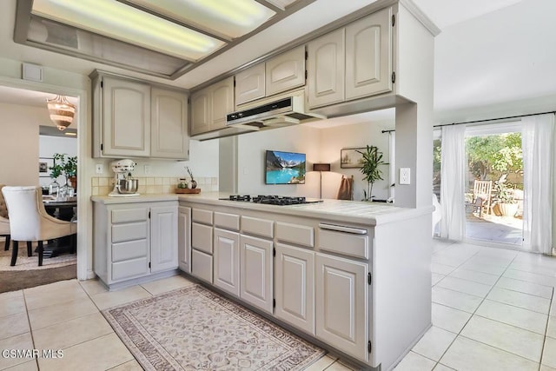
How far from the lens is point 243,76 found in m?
2.83

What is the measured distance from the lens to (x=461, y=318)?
231cm

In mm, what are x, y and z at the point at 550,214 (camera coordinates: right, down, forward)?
(4060, 427, 4332)

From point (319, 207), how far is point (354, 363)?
3.14 ft

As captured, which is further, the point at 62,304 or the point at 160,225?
the point at 160,225

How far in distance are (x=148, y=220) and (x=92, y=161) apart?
0.96 metres

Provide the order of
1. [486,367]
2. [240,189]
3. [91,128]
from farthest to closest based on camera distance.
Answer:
1. [240,189]
2. [91,128]
3. [486,367]

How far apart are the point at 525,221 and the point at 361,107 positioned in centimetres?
423

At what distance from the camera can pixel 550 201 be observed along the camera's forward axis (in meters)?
4.34

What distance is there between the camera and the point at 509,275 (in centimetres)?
338

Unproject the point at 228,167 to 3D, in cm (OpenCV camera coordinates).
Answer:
(-95, -35, 562)

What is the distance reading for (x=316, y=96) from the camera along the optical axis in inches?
85.4

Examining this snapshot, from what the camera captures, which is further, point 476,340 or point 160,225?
point 160,225

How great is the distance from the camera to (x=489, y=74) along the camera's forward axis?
3.51 m

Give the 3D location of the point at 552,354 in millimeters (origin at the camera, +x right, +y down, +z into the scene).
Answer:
(1733, 1071, 1837)

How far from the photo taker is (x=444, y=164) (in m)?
5.25

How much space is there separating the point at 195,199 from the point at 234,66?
4.47 ft

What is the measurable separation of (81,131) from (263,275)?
2.54 meters

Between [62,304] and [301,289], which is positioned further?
[62,304]

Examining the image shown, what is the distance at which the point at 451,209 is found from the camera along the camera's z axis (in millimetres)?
5227

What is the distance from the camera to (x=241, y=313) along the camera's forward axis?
2.34 m

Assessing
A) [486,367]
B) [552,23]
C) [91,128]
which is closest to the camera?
[486,367]

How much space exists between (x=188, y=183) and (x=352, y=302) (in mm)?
2710
